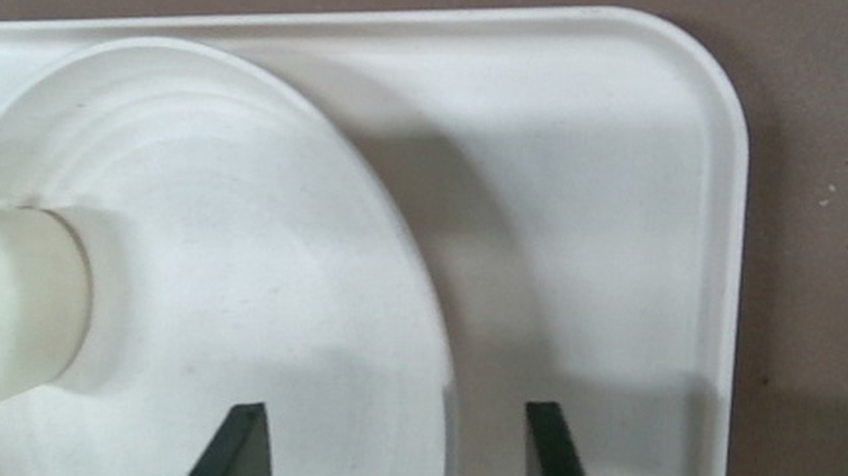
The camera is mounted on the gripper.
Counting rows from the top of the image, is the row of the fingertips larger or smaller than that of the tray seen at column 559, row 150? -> The row number is larger for the fingertips.
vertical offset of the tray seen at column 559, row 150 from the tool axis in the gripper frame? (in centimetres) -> Move 6.0 cm up.
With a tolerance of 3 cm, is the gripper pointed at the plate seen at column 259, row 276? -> Nope.
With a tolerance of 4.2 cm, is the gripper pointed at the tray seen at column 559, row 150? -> Nope.
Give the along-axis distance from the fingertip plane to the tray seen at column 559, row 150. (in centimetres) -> Approx. 3.2 cm.
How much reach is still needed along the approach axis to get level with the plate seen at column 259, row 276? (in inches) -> Looks like 2.5 in.
